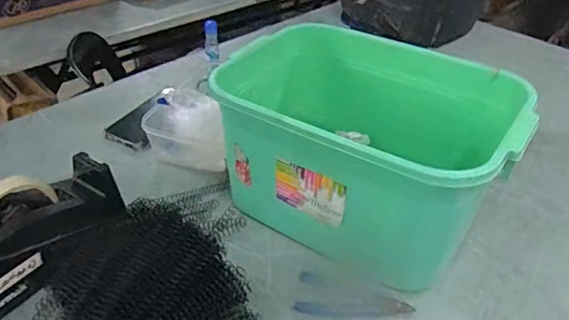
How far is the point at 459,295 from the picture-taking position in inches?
22.73

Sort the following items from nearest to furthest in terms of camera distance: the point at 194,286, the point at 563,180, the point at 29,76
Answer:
the point at 194,286, the point at 563,180, the point at 29,76

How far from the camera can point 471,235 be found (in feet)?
2.14

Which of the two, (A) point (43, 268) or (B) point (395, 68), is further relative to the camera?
(B) point (395, 68)

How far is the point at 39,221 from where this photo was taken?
1.822 ft

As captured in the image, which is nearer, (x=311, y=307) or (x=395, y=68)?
(x=311, y=307)

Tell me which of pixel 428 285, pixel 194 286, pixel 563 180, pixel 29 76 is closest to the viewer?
pixel 194 286

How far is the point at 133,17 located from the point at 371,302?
1508mm

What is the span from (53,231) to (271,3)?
1390mm

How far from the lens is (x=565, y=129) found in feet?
2.83

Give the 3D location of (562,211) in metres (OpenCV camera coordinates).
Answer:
(0.375, 0.069, 0.700)

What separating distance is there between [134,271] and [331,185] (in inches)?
8.87

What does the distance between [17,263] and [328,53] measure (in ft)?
1.58

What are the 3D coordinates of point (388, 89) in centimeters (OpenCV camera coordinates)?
(14.3, -9.7, 70.2)

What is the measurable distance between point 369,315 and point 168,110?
16.49 inches

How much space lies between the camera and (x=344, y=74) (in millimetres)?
736

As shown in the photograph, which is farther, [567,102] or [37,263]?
[567,102]

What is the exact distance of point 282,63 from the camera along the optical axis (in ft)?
2.31

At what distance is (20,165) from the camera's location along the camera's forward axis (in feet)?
2.56

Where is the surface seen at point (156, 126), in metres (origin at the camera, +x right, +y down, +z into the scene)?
(-0.194, -0.051, 0.755)

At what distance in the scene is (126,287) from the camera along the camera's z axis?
1.577 feet

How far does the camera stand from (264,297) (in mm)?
554

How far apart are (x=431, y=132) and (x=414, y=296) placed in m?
0.23
